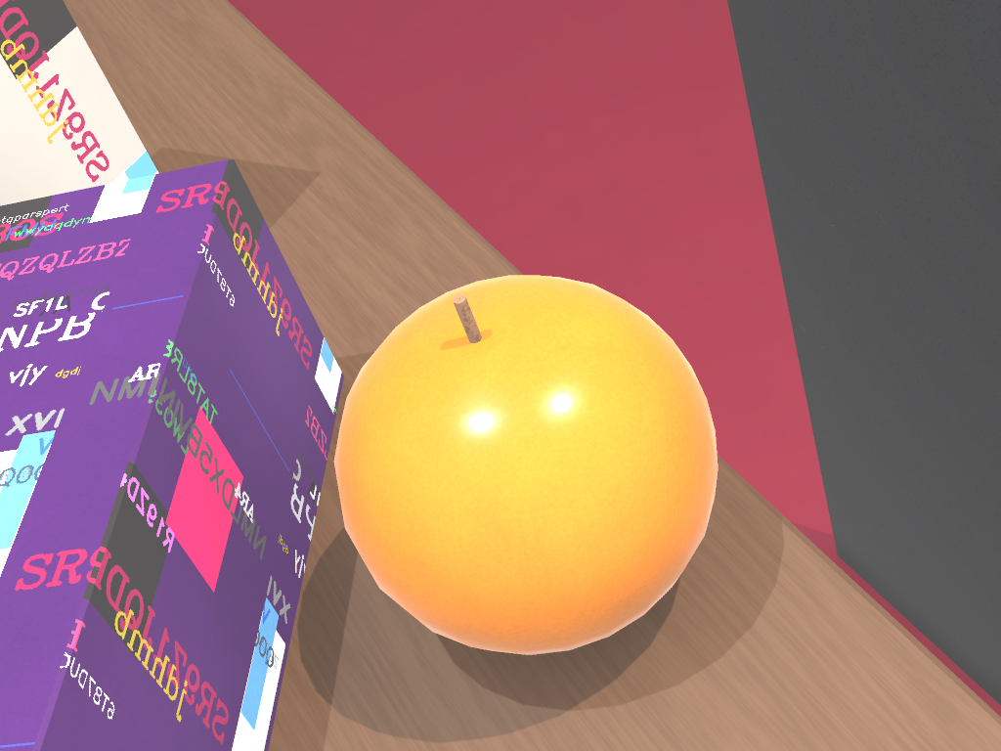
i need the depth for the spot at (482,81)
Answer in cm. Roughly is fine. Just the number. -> 185
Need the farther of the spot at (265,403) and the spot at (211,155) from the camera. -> spot at (211,155)
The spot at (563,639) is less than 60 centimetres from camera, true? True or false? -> True
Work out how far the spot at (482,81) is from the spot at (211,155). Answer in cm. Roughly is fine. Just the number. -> 140
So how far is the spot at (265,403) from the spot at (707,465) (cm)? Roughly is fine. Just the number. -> 11
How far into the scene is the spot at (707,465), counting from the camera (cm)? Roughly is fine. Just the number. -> 27
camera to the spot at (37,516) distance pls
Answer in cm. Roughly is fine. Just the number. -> 26
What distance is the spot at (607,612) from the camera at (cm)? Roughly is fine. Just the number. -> 27
